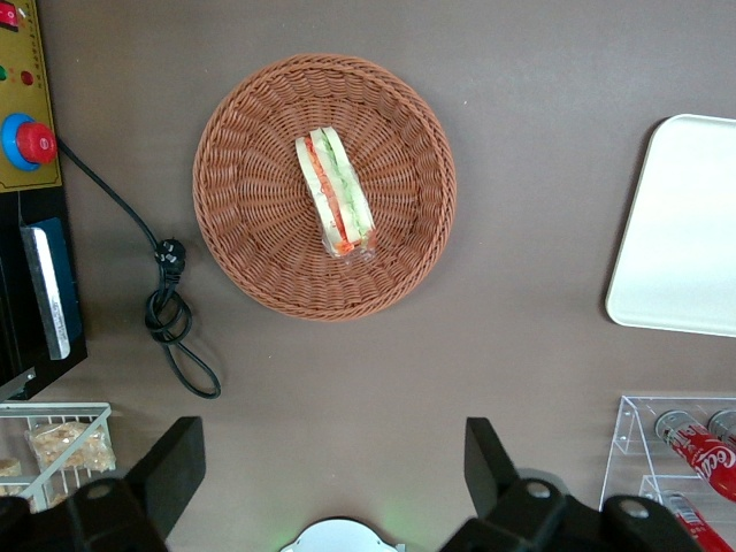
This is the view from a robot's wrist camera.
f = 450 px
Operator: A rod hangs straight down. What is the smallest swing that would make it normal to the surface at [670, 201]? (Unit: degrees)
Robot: 1
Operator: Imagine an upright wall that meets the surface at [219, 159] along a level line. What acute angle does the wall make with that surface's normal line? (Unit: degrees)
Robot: 60
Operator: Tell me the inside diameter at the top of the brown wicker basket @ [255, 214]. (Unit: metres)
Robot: 0.274
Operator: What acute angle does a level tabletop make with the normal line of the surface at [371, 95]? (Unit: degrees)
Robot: 27
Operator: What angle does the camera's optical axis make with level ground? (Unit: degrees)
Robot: 74
